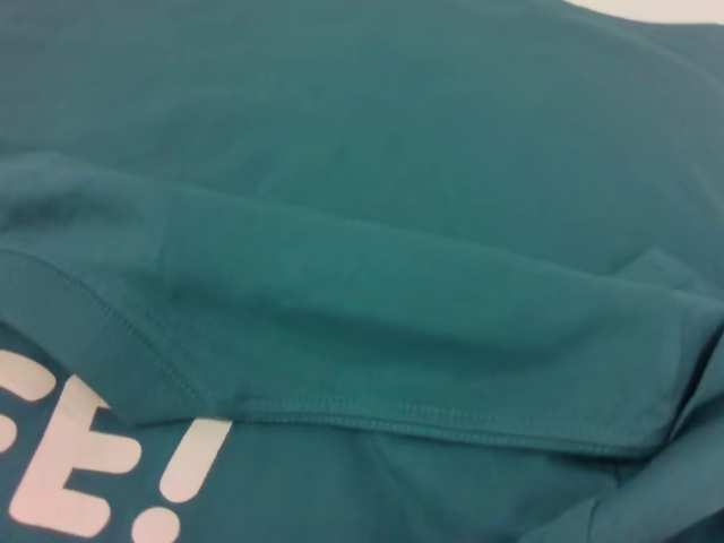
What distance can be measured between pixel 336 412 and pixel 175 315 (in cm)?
6.6

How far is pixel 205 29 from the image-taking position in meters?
0.359

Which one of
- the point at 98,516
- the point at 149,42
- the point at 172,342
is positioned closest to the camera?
the point at 98,516

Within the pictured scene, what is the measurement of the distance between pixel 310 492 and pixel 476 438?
0.190 ft

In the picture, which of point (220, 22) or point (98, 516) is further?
point (220, 22)

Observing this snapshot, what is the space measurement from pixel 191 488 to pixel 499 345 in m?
0.113

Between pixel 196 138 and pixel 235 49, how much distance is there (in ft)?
0.228

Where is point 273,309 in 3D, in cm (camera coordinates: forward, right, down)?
(24.3, -3.4, 1.2)

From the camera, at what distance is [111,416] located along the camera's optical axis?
225mm

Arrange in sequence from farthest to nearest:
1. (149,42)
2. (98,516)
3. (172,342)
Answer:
(149,42)
(172,342)
(98,516)

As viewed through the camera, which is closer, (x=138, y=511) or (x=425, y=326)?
(x=138, y=511)

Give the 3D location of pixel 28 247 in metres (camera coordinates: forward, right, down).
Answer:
(0.251, -0.123, -0.010)

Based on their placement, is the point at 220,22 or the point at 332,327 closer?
the point at 332,327

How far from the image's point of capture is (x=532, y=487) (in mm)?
225

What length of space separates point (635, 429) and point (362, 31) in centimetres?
24.8

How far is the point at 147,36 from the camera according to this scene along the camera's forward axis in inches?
13.81

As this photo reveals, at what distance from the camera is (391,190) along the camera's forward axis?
0.995 ft

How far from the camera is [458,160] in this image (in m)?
0.319

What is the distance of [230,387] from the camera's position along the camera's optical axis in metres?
0.232

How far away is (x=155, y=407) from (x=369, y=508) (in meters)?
0.077

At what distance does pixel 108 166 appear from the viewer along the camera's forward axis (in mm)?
294

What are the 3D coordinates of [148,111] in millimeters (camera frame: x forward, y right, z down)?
(316, -101, -75)

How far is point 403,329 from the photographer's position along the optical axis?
9.54 inches
